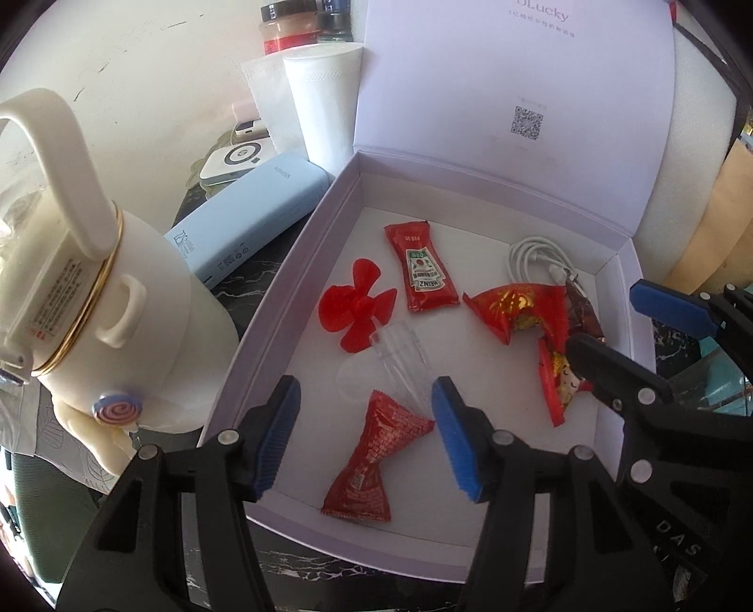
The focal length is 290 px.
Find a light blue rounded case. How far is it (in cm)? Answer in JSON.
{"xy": [249, 230], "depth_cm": 19.6}
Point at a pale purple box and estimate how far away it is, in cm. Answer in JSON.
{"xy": [301, 249], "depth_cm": 15.3}
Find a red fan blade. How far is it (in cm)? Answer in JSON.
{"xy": [355, 309], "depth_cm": 15.9}
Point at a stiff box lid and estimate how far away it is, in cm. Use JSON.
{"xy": [517, 104], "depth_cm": 13.0}
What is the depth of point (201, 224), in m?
0.199
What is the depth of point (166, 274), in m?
0.095
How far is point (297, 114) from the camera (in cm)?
19.2
